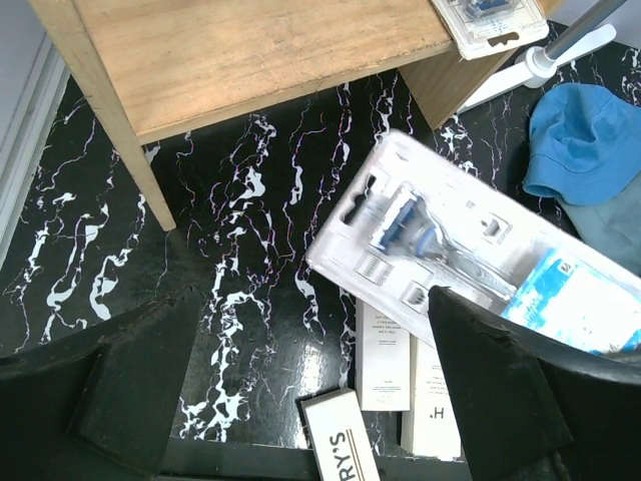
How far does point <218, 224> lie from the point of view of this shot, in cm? 45.9
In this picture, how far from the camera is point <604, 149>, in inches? 22.8
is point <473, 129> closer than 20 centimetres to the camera Nope.
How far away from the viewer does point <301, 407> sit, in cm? 43.1
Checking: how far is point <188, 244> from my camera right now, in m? 0.446
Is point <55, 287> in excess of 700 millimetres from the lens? Nope.
